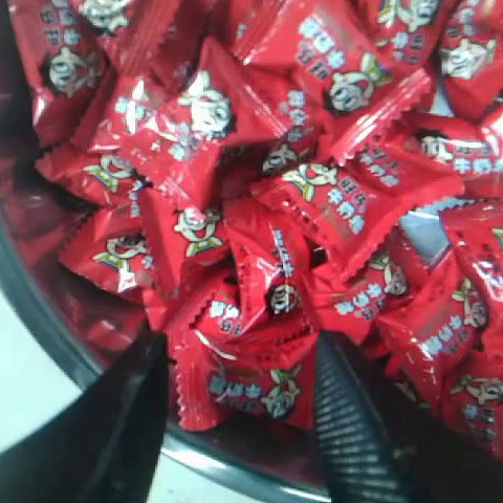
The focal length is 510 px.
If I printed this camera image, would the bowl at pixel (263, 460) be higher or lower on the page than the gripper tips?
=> lower
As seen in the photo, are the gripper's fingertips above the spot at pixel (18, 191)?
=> no
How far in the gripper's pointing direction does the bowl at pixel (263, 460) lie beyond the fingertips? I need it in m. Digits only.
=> 0.009
